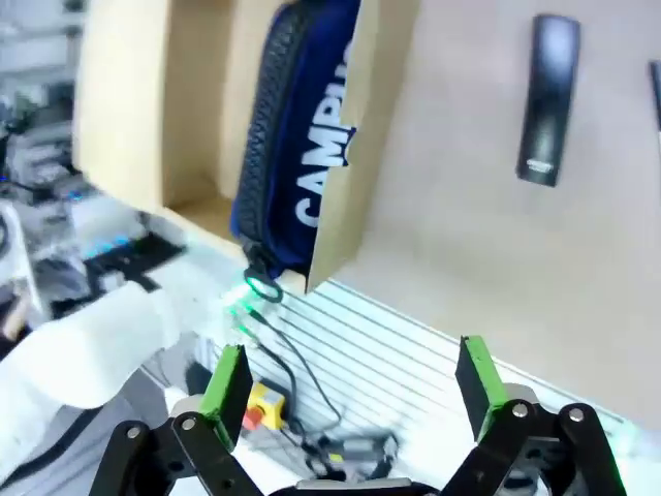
The stapler at [543, 98] vs the pouch at [294, 133]: is the first one farther from the camera? True or false?
Answer: false
Is the spot at [362, 470] or is the spot at [266, 213] the farther one from the camera?
Answer: the spot at [362, 470]
Find the depth of the spot at [235, 338]. Answer in m.
Answer: about 0.65 m
